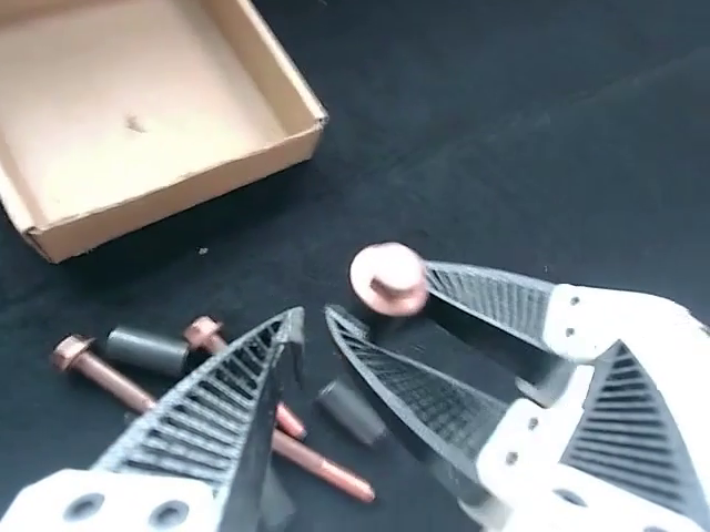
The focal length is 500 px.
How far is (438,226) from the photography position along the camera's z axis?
1.057 ft

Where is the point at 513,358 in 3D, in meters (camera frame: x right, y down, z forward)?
(0.048, 0.028, 0.145)

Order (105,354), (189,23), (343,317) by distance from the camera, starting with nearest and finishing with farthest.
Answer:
1. (343,317)
2. (105,354)
3. (189,23)

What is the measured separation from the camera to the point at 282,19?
0.343m

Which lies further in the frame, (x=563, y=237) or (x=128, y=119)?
(x=563, y=237)

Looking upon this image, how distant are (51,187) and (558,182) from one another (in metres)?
0.321

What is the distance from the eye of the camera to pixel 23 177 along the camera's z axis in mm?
242

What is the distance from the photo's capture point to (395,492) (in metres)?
0.255

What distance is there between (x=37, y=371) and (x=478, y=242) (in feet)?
0.834

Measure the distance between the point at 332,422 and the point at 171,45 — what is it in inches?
9.18

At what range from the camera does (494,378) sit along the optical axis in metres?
0.294

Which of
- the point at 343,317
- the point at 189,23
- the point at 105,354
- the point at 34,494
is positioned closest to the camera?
the point at 34,494

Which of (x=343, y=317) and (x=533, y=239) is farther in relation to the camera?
(x=533, y=239)

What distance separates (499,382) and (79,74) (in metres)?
0.288

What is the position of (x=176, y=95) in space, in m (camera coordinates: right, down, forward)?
(-0.094, -0.093, 0.285)

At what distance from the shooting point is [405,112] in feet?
1.143

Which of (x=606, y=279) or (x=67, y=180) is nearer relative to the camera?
(x=67, y=180)

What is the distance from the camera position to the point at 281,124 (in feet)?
1.010

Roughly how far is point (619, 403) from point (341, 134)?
252mm

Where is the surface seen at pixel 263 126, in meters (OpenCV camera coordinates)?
(-0.048, -0.080, 0.300)

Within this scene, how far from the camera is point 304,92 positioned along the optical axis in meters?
0.283

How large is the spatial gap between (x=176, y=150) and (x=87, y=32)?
85mm

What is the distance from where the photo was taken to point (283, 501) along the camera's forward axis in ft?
0.780
